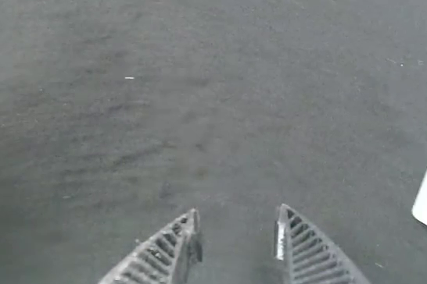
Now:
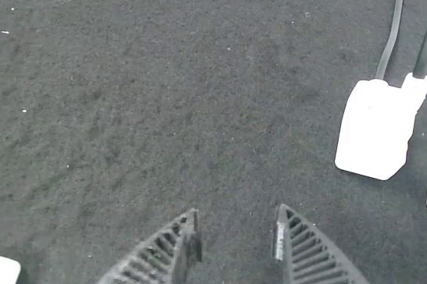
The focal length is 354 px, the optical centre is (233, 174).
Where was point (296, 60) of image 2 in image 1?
[400, 106]
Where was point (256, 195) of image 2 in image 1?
[336, 226]
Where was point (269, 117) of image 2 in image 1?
[363, 153]
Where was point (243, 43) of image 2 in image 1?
[353, 73]
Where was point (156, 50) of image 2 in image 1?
[268, 55]
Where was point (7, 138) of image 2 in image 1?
[111, 97]
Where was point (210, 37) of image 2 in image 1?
[323, 58]
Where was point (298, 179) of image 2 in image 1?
[379, 223]
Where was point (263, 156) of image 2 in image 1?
[350, 190]
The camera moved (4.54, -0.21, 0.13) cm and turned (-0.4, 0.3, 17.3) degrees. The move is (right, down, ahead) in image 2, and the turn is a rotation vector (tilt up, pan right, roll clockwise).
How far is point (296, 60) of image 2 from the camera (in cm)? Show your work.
In image 1: (400, 106)
Lens distortion: small
Corrected for the turn = (400, 106) rotated by (0.4, -0.3, -17.3) degrees = (370, 57)
Disparity in x = 370 - 296 = 74 px
Pixels from centre = 370 - 233 = 137 px
Depth = (focal length * move right - pixels from centre * move ahead) / disparity = (354 * 4.54 - 137 * 0.13) / 74 = (1607.16 - 17.81) / 74 = 1589.35 / 74 = 21.5 cm
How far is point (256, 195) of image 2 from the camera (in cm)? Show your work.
In image 1: (336, 226)
Lens distortion: small
Corrected for the turn = (336, 226) rotated by (0.4, -0.3, -17.3) degrees = (344, 191)
Disparity in x = 344 - 256 = 88 px
Pixels from centre = 344 - 233 = 111 px
Depth = (focal length * move right - pixels from centre * move ahead) / disparity = (354 * 4.54 - 111 * 0.13) / 88 = (1607.16 - 14.43) / 88 = 1592.73 / 88 = 18.1 cm
